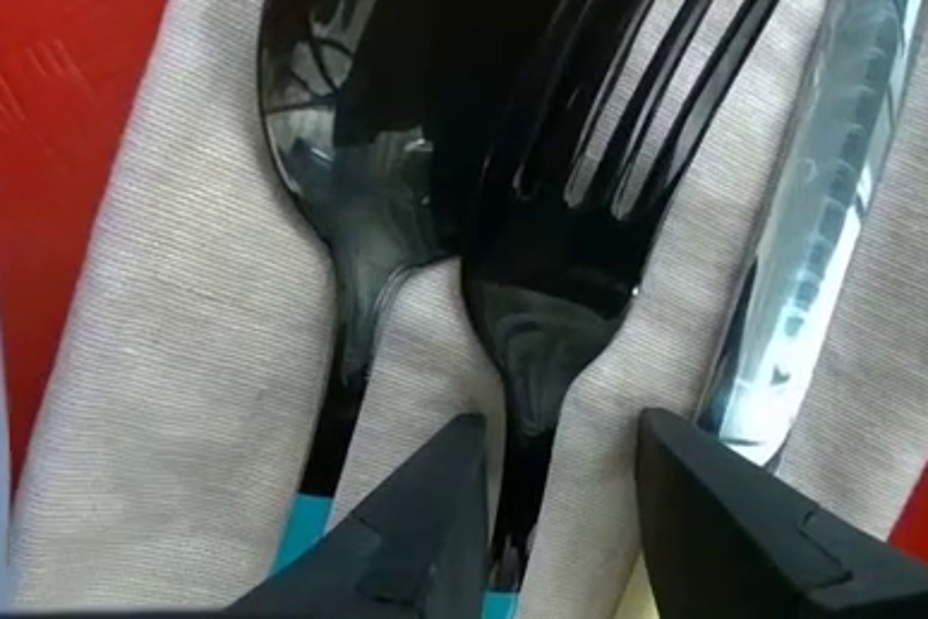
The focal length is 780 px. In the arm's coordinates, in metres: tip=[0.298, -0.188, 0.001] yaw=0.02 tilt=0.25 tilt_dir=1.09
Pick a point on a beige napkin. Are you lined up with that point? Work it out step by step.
Beige napkin: pixel (159, 356)
Where the gripper would land: (556, 439)
Offset right in the picture ≈ -0.051 m
Offset up in the picture ≈ 0.014 m
Picture right, in the arm's axes = (cos(yaw), sin(yaw)) = (cos(0.02), sin(0.02)) = (1.000, 0.020)
Picture up, in the arm's axes = (-sin(yaw), cos(yaw)) = (-0.020, 1.000)
Move = offset right · picture right + offset up · picture up = -0.051 · (1.000, 0.020) + 0.014 · (-0.020, 1.000) = (-0.051, 0.013) m
New position = tip + move = (0.298, -0.188) + (-0.051, 0.013) = (0.247, -0.175) m
Distance to move = √((-0.051)² + 0.013²) = 0.053 m
Lined up (within 0.02 m)? 0.053 ≥ 0.02, so no
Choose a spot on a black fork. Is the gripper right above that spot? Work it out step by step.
Black fork: pixel (547, 317)
Where the gripper would land: (556, 439)
Offset right in the picture ≈ -0.003 m
Offset up in the picture ≈ 0.018 m
Picture right, in the arm's axes = (cos(yaw), sin(yaw)) = (cos(0.02), sin(0.02)) = (1.000, 0.020)
Picture up, in the arm's axes = (-sin(yaw), cos(yaw)) = (-0.020, 1.000)
Move = offset right · picture right + offset up · picture up = -0.003 · (1.000, 0.020) + 0.018 · (-0.020, 1.000) = (-0.003, 0.018) m
New position = tip + move = (0.298, -0.188) + (-0.003, 0.018) = (0.295, -0.170) m
Distance to move = √((-0.003)² + 0.018²) = 0.018 m
Lined up (within 0.02 m)? 0.018 < 0.02, so yes
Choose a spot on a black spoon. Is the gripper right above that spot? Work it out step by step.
Black spoon: pixel (351, 92)
Where the gripper would land: (556, 439)
Offset right in the picture ≈ -0.027 m
Offset up in the picture ≈ 0.046 m
Picture right, in the arm's axes = (cos(yaw), sin(yaw)) = (cos(0.02), sin(0.02)) = (1.000, 0.020)
Picture up, in the arm's axes = (-sin(yaw), cos(yaw)) = (-0.020, 1.000)
Move = offset right · picture right + offset up · picture up = -0.027 · (1.000, 0.020) + 0.046 · (-0.020, 1.000) = (-0.028, 0.045) m
New position = tip + move = (0.298, -0.188) + (-0.028, 0.045) = (0.270, -0.143) m
Distance to move = √((-0.028)² + 0.045²) = 0.053 m
Lined up (within 0.02 m)? 0.053 ≥ 0.02, so no
